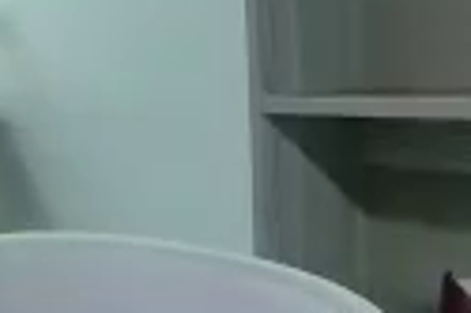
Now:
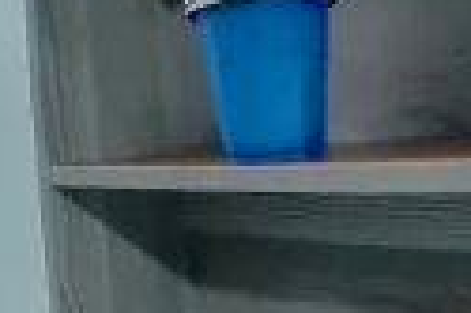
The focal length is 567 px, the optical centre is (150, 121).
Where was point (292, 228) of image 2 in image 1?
[470, 162]
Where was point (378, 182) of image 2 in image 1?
out of view
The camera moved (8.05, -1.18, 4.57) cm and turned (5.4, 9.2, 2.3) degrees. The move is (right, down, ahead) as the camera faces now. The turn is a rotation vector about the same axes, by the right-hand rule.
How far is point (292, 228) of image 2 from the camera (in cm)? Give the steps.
Match in image 1: (470, 162)
Lens distortion: too large to triangulate
Depth ≈ 37.7 cm
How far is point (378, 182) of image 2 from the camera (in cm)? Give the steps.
Match in image 1: out of view, so can't triangulate
Depth ≈ 20.5 cm
